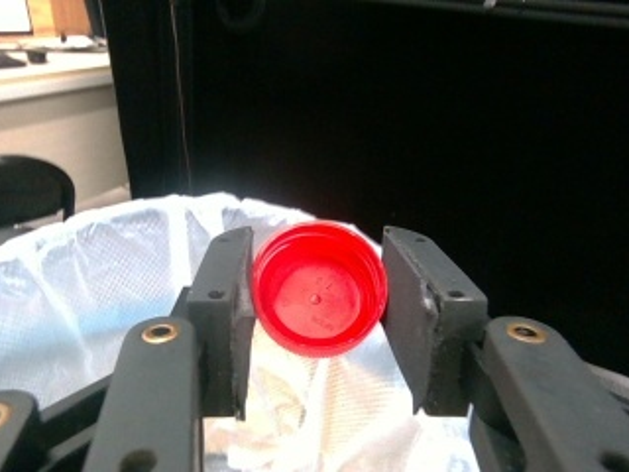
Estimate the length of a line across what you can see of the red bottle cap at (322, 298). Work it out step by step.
True span ≈ 3.1 cm
Edge pixels: (298, 224), (341, 353)
Span in the image = √((341 - 298)² + (353 - 224)²) = 136 px
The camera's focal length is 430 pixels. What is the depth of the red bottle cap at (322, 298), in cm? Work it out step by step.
Distance from the camera = focal length · true span / span in the image = 430 · 3.1 / 136 = 9.8 cm
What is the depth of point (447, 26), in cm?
102.1
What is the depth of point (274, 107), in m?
1.385
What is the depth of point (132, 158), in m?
1.498
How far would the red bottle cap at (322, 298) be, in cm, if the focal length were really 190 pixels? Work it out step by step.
Distance from the camera = focal length · true span / span in the image = 190 · 3.1 / 136 = 4.3 cm
